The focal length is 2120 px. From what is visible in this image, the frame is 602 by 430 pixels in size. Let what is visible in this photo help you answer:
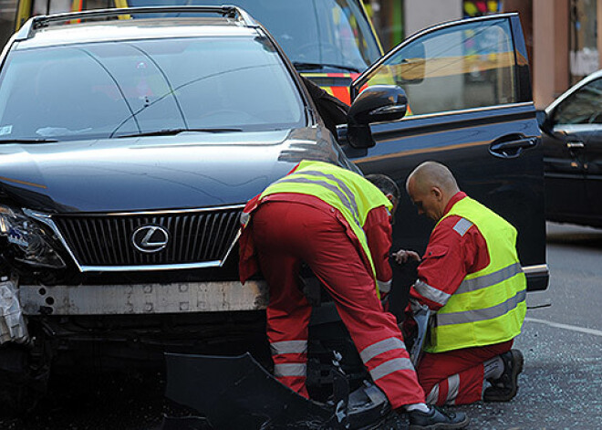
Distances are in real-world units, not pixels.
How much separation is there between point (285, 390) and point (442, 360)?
1550mm

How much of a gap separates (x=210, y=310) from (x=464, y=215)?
1701mm

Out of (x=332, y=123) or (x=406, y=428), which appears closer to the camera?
(x=406, y=428)

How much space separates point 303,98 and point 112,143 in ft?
4.89

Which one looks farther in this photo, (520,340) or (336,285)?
(520,340)

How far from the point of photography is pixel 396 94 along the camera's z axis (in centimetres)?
977

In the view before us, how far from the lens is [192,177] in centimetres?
807

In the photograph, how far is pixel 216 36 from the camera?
10804 millimetres

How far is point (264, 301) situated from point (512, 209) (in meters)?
2.78

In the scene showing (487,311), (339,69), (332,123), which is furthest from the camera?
(339,69)

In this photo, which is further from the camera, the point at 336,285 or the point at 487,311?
the point at 487,311

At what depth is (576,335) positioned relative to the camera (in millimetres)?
11997

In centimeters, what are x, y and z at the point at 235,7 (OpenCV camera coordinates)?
(-37, -116, 1191)

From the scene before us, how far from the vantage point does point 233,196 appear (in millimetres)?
7944

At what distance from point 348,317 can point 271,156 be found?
3.18 feet

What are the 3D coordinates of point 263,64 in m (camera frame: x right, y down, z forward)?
(-0.19, -0.74, 10.45)

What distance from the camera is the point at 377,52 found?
51.3 ft

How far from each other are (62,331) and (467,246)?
199cm

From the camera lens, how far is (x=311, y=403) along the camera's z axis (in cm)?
777

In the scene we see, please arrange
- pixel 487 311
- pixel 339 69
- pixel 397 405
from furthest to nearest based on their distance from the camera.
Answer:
1. pixel 339 69
2. pixel 487 311
3. pixel 397 405

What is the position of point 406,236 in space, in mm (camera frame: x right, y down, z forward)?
(502, 104, 10091)

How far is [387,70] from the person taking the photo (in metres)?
11.1

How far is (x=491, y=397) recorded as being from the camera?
9342 mm
